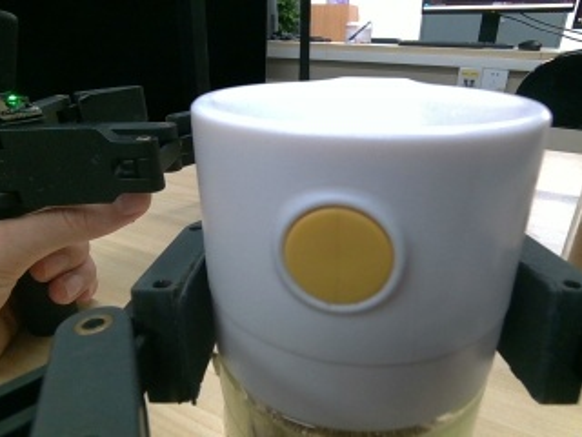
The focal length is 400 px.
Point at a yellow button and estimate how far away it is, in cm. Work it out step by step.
Pixel: (337, 248)
Edge pixels: (284, 254), (393, 254)
Apparent span = 393 − 284 = 109 px
Physical span ≈ 1.6 cm
Distance = focal length × physical span ÷ apparent span = 400 × 1.6 ÷ 109 = 5.9 cm
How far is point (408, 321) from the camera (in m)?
0.061
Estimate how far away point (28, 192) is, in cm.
14.3
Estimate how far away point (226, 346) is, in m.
0.077
